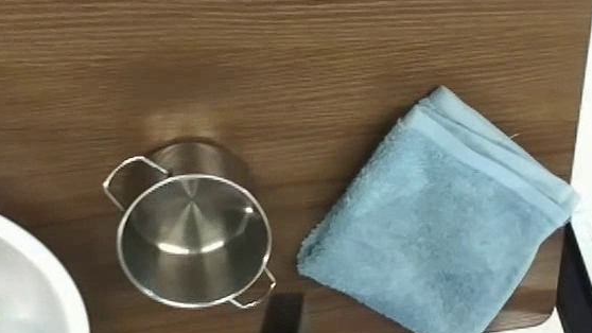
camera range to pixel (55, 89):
55 cm
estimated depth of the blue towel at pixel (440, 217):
61 cm
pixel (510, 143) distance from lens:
58 cm
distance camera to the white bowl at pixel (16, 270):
55 cm
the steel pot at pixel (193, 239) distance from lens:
57 cm
